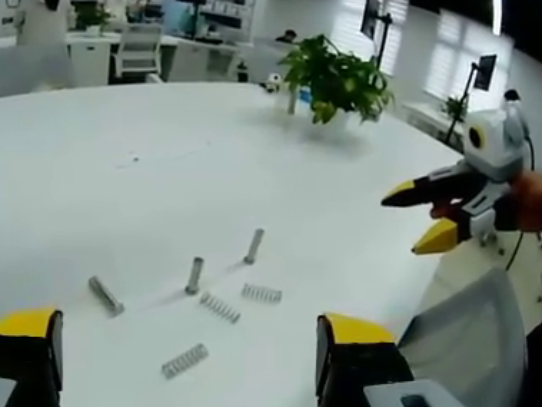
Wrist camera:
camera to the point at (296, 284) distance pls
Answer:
Measured from the camera, the point at (296, 284) is 43.3 centimeters away.
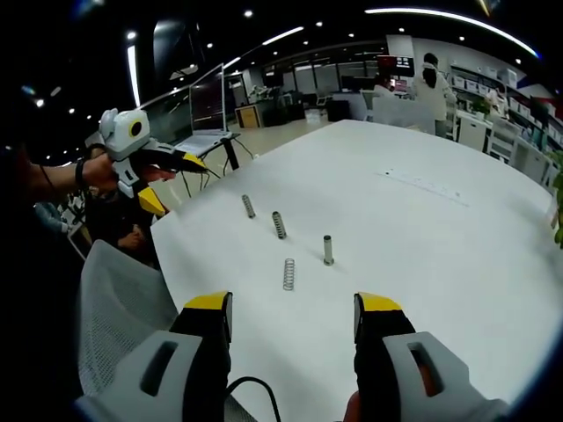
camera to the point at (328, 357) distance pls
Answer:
Measured from the camera, the point at (328, 357) is 17.6 centimeters away.
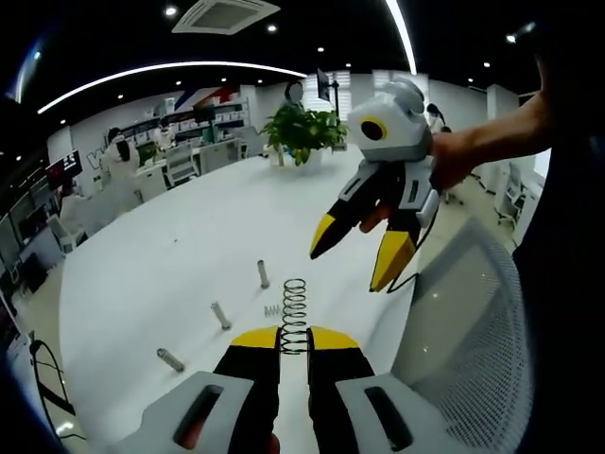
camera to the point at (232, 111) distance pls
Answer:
Measured from the camera, the point at (232, 111) is 538.9 centimeters away.
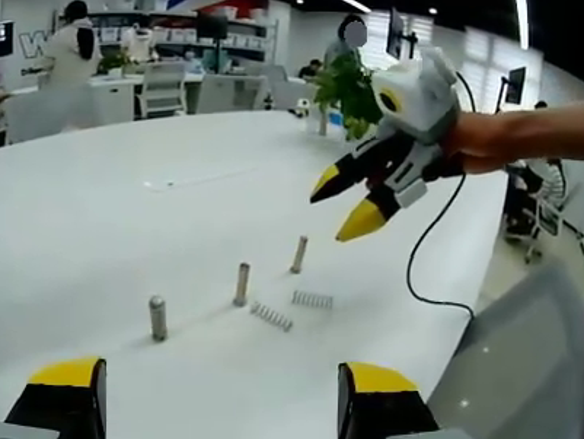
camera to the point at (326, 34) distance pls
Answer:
Measured from the camera, the point at (326, 34) is 610.5 centimeters away.
